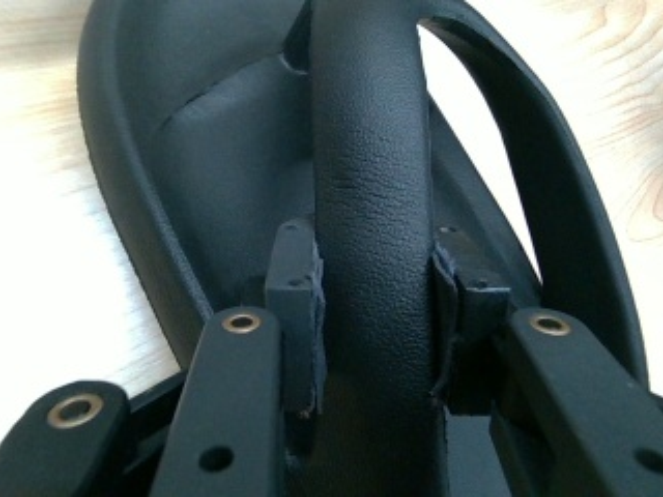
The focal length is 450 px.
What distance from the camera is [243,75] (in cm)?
13.2

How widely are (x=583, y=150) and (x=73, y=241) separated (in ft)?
0.819

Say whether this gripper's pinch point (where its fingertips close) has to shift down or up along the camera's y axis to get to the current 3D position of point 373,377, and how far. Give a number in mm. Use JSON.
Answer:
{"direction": "down", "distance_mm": 21}

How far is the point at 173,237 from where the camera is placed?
0.288 feet

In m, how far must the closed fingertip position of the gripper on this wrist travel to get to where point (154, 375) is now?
0.079

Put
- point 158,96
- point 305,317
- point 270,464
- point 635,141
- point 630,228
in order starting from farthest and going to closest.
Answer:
1. point 635,141
2. point 630,228
3. point 158,96
4. point 305,317
5. point 270,464

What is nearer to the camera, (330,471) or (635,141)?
(330,471)

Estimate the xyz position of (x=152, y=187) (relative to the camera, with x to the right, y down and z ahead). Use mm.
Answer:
(-37, -12, 91)

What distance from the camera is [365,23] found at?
85 mm

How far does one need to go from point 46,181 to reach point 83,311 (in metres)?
0.046

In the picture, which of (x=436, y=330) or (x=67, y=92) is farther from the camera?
(x=67, y=92)

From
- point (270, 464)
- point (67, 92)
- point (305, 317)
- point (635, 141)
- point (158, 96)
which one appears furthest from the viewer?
point (635, 141)

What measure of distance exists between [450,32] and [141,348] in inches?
4.98

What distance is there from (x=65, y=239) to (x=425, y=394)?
0.124 metres

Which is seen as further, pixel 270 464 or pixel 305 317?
pixel 305 317

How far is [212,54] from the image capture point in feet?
0.413

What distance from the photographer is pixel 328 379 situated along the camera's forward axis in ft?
0.265

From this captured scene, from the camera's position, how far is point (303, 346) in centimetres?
7.3

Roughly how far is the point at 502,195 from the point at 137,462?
0.198 meters

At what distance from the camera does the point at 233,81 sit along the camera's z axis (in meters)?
0.129

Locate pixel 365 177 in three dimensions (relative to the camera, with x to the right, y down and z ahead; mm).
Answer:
(6, -12, 78)

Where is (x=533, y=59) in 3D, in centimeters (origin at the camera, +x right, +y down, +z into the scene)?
(11.5, -10.8, 25.7)

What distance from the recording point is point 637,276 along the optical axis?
23.1 cm

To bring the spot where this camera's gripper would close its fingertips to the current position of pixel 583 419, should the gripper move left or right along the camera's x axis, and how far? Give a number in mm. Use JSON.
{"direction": "right", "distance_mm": 23}

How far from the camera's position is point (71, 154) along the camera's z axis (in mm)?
152

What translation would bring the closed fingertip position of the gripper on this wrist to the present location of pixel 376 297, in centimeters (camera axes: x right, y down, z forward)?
(0.0, 0.6, -3.3)

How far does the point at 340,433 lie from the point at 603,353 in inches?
1.74
